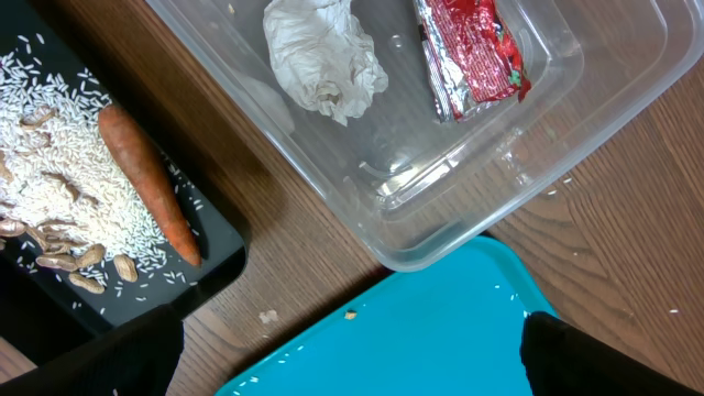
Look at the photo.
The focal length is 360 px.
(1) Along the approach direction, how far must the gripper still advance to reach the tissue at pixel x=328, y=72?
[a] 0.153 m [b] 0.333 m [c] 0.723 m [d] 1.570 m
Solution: [a]
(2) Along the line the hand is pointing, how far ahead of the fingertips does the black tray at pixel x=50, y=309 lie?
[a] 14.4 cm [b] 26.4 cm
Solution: [a]
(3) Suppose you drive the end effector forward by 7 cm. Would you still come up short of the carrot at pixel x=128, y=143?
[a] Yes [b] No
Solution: [a]
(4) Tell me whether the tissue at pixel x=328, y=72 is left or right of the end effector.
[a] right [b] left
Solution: [b]
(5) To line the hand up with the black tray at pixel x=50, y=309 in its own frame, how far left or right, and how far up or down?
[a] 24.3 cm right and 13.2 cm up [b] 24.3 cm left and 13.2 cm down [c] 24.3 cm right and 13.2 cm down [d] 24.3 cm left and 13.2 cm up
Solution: [b]
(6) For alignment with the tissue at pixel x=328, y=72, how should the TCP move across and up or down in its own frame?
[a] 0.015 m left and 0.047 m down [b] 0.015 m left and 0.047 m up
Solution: [b]
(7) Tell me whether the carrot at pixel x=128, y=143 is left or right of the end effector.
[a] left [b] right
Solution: [a]
